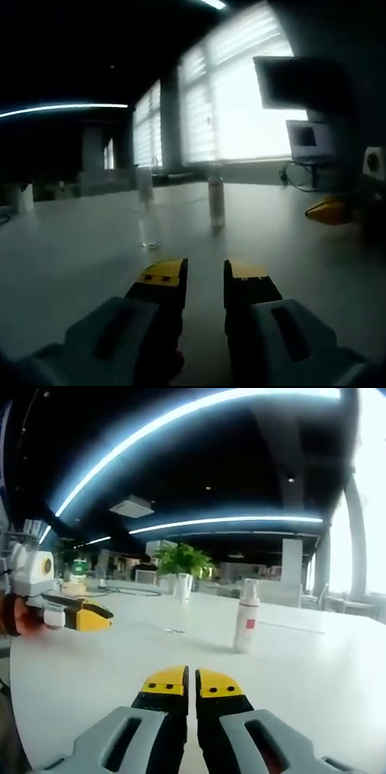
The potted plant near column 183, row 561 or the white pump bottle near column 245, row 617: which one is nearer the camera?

the white pump bottle

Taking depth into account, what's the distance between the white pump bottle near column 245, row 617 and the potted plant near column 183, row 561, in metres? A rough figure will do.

0.7 m

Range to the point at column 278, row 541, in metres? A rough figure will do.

4.5 m

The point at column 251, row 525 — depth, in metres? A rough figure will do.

4.0 m

